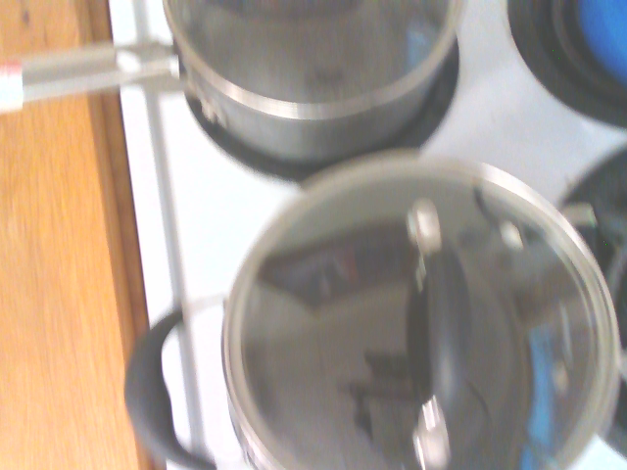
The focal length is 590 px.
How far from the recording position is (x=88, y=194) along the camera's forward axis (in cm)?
38.5

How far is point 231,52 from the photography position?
1.053 ft

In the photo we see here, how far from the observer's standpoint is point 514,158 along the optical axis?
41.2 cm

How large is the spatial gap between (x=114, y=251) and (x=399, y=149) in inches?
7.86

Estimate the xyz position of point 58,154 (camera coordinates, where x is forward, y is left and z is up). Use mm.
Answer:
(389, 166, 49)

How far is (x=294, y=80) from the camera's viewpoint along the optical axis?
32.1 cm

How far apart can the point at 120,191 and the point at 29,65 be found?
0.321ft

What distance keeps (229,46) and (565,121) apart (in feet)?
0.790

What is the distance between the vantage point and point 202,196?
0.401 meters

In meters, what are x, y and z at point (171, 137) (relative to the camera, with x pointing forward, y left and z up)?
(0.406, 0.097, 0.063)

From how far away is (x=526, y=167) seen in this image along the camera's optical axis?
41.1 centimetres

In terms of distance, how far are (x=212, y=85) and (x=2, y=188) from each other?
162 millimetres

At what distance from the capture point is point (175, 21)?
1.061 feet

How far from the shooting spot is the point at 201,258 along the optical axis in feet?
1.290

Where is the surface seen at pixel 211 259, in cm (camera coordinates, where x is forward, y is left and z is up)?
(39.4, 6.9, -2.0)

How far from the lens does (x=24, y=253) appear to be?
0.378 metres

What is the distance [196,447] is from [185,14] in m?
0.260

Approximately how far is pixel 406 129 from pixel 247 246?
134 millimetres
